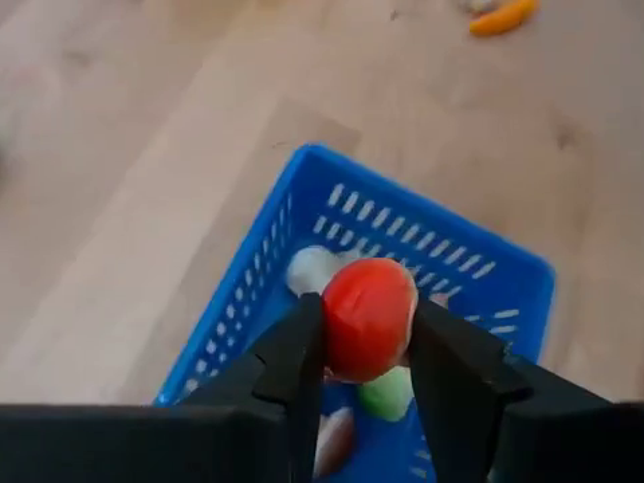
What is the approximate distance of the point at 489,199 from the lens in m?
0.244

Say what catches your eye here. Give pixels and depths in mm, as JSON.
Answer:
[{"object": "blue basket", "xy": [279, 255], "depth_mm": 185}]

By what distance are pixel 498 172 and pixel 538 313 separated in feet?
0.355

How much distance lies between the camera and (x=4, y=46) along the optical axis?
21.3 cm

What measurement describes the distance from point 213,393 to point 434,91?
9.55 inches

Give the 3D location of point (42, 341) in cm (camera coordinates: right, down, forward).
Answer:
(-11.4, 4.1, 17.6)

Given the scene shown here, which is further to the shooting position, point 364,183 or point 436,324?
point 364,183

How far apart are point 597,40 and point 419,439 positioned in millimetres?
299

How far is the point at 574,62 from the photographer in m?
0.294

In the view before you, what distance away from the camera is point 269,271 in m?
0.178

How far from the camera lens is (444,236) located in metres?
0.175

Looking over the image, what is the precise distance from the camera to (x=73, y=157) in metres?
0.203

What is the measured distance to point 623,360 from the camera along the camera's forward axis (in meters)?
0.229

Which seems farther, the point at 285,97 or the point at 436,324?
the point at 285,97

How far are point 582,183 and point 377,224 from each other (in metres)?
0.158

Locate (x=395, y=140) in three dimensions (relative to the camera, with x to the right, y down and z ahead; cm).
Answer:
(4.1, -5.6, 24.3)

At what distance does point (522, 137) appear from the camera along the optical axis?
26.3cm

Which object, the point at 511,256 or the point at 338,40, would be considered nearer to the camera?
the point at 511,256
